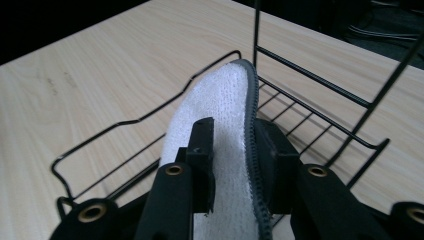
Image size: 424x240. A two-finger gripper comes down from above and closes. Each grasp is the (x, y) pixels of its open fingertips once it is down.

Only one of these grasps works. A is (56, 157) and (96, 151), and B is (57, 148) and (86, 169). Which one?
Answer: B

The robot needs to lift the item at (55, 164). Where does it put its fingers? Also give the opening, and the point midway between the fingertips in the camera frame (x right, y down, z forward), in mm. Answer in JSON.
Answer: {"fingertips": [[64, 146], [90, 163]], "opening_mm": 44, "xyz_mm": [-140, 36, 225]}

